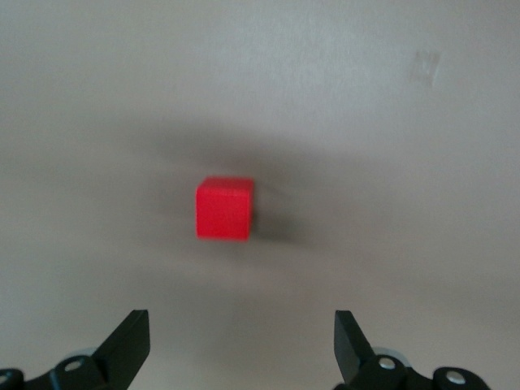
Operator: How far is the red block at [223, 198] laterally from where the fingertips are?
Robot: Left by 2.5 cm.
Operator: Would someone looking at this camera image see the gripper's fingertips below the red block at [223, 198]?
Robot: Yes.
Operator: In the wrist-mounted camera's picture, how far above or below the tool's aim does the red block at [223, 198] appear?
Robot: Up by 5.2 cm.
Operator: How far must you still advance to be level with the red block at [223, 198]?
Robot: 12.2 cm.
